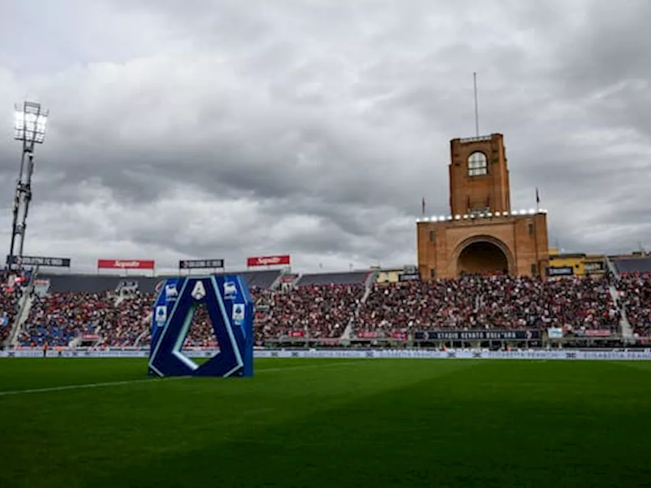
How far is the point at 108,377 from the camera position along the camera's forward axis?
25.5 metres

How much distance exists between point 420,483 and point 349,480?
2.93 feet

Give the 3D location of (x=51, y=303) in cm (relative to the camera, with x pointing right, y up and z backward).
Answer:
(-3536, -773, -7312)

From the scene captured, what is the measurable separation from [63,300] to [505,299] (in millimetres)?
55698

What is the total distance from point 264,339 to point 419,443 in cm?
5245

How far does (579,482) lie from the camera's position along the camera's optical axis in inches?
271

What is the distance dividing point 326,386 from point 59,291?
70557 mm

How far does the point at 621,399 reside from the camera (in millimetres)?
15611

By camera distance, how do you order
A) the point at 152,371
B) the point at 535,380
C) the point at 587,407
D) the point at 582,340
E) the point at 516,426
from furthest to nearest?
the point at 582,340, the point at 152,371, the point at 535,380, the point at 587,407, the point at 516,426

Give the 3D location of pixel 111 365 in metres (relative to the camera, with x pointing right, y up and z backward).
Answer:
(-13.77, -7.81, -36.26)

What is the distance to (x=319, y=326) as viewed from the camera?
60.9 meters

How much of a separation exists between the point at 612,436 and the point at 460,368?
844 inches

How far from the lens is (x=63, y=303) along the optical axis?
73.5m

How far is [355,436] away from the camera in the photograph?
33.3 ft

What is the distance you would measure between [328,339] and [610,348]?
26.7 meters

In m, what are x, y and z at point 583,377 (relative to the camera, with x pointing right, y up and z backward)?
(11.27, -5.84, -24.09)

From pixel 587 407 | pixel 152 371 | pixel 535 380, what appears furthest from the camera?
pixel 152 371

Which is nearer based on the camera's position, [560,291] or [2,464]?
[2,464]

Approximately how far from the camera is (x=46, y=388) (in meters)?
19.9

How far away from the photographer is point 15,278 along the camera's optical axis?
74263 mm

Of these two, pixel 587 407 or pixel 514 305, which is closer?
pixel 587 407

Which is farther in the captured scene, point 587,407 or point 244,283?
point 244,283

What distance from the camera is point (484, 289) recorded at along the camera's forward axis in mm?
60111
